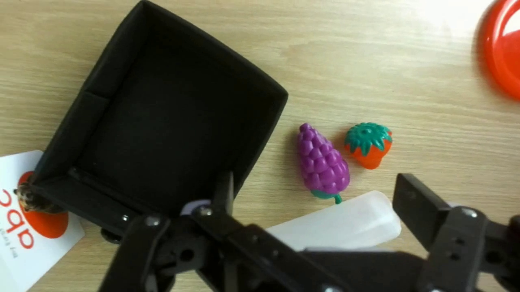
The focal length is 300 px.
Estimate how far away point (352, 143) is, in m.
0.302
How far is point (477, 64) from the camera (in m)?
0.341
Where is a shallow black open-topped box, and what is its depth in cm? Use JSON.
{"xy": [168, 123], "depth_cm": 28.5}
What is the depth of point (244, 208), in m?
0.310
